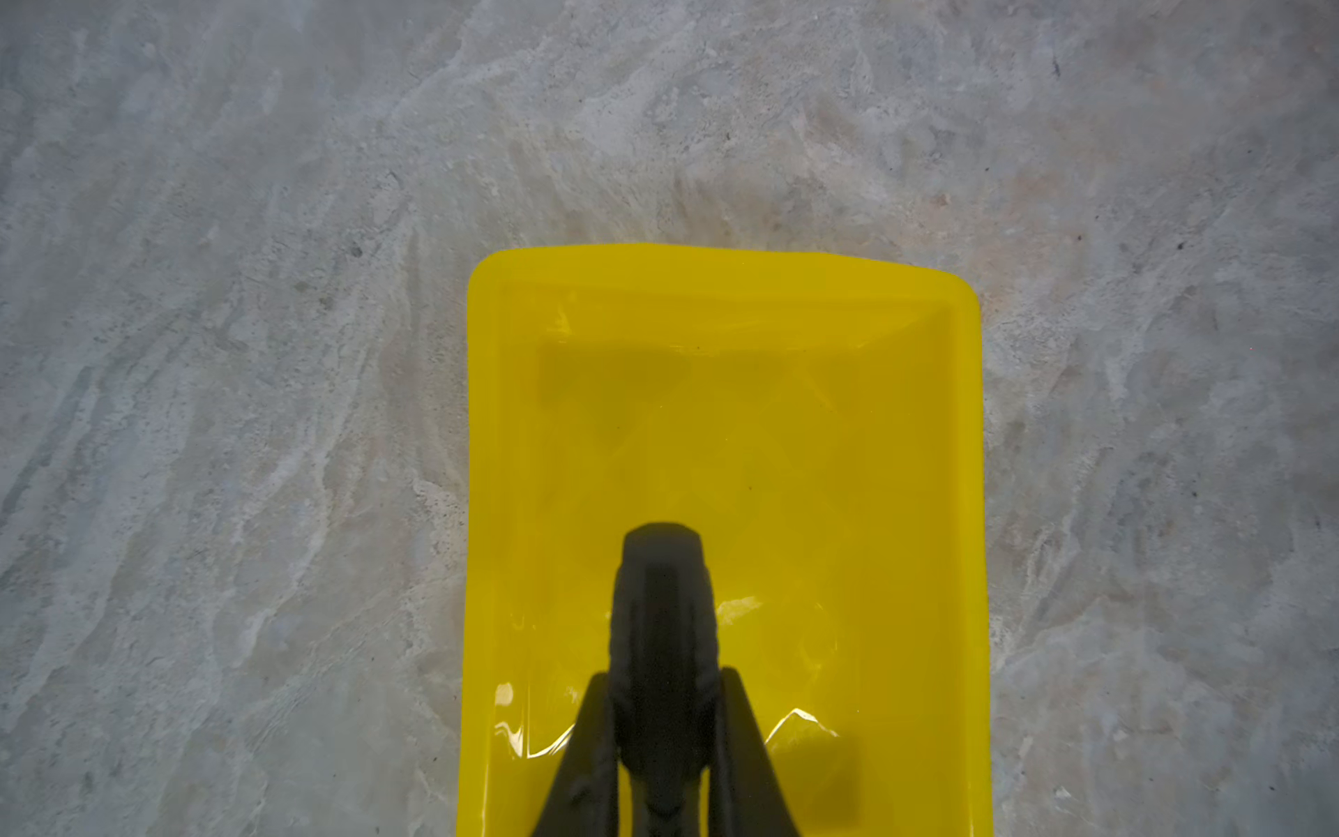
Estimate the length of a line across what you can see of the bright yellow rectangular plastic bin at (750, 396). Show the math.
Real size ~ 17.2 cm
Opposite edges: (470, 540), (982, 540)
Apparent size = 982 - 470 = 512 px
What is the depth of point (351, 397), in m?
0.22
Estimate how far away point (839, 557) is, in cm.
22.9
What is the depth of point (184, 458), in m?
0.21
